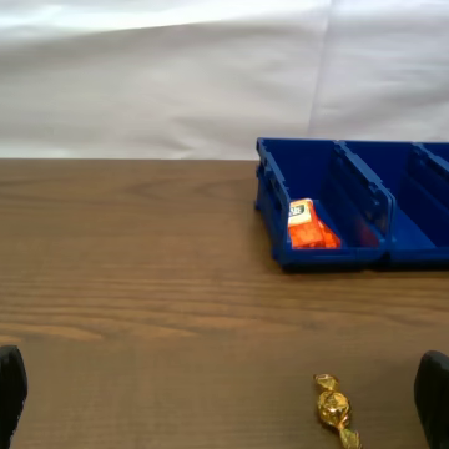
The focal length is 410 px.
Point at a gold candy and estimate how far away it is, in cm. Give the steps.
Position in the image: (333, 400)
Opposite edges: (319, 417), (349, 408)
Size in the image = √((349 − 319)² + (417 − 408)²) = 31 px
Physical size ≈ 2.0 cm
Distance from the camera = focal length × physical size ÷ size in the image = 410 × 2.0 ÷ 31 = 26.5 cm
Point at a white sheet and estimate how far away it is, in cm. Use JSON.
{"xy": [19, 79], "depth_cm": 52.1}
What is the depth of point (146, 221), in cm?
45.2
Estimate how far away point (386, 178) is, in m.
0.492
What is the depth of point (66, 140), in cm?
56.5
